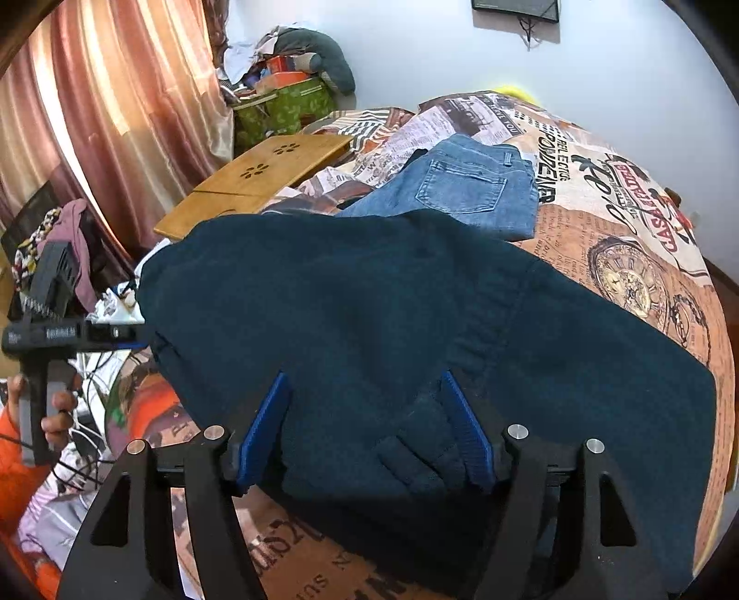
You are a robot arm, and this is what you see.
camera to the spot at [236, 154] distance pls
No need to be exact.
Its depth is about 1433 mm.

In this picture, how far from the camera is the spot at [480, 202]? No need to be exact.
It's about 317 mm away.

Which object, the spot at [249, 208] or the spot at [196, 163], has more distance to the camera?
The more distant is the spot at [196, 163].

